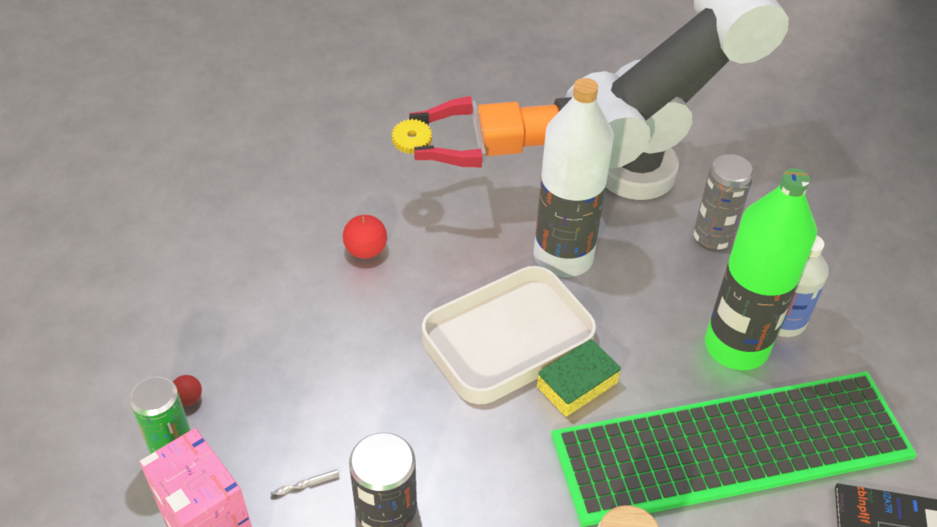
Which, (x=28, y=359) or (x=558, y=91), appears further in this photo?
(x=558, y=91)

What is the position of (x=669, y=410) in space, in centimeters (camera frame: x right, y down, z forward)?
(25.5, 18.8, 130.8)

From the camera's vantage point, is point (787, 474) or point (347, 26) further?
point (347, 26)

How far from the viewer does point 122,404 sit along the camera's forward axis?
4.311 ft

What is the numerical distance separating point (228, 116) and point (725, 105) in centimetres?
82.9

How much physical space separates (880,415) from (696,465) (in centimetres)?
25.6

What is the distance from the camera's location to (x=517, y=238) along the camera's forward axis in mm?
1521

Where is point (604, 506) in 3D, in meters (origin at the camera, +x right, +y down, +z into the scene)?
(0.160, 0.286, 1.213)

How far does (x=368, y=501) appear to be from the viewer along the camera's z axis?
3.760 feet

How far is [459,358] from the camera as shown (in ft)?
4.493

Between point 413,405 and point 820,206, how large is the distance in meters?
0.717

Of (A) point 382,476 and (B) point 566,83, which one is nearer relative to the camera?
(A) point 382,476

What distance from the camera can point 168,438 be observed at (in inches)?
46.88

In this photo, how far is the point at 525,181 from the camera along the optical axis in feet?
5.257

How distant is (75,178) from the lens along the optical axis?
1587 millimetres

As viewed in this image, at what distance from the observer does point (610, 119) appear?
140.7 cm

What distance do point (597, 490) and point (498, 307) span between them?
0.311m

